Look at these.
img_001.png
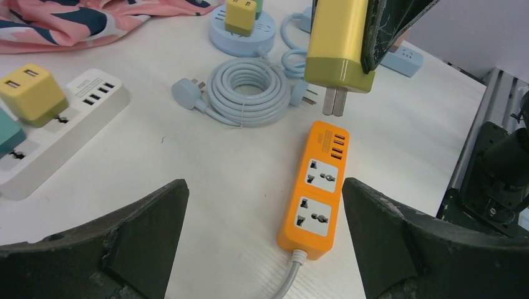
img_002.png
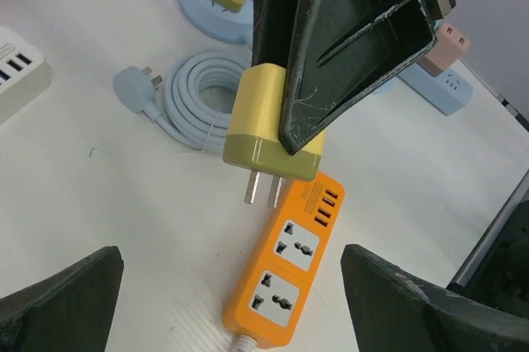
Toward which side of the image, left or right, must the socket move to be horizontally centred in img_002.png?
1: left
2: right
2
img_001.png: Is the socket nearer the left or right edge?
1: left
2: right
1
